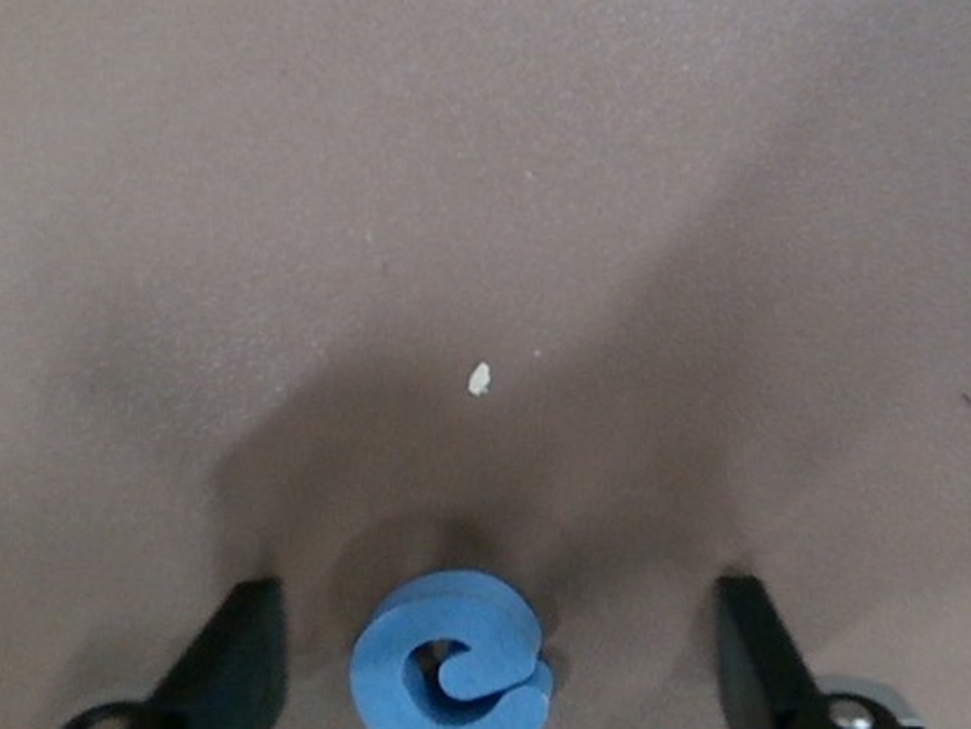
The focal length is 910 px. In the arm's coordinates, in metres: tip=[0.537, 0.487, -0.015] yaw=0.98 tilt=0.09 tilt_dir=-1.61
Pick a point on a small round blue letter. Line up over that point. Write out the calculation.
Small round blue letter: pixel (449, 674)
Going straight down, the gripper lands at: (496, 608)
Gap right in the picture ≈ -0.005 m
Gap up in the picture ≈ -0.001 m
Picture right, in the arm's axes = (cos(yaw), sin(yaw)) = (cos(0.98), sin(0.98)) = (0.557, 0.830)
Picture up, in the arm's axes = (-sin(yaw), cos(yaw)) = (-0.830, 0.557)
Move = gap right × picture right + gap up × picture up = -0.005 × (0.557, 0.830) + (-0.001) × (-0.830, 0.557) = (-0.002, -0.005) m
New position = tip + move = (0.537, 0.487) + (-0.002, -0.005) = (0.535, 0.482) m
Distance to move = √((-0.002)² + (-0.005)²) = 0.005 m
Lined up to begin with (within 0.02 m)? 0.005 < 0.02, so yes
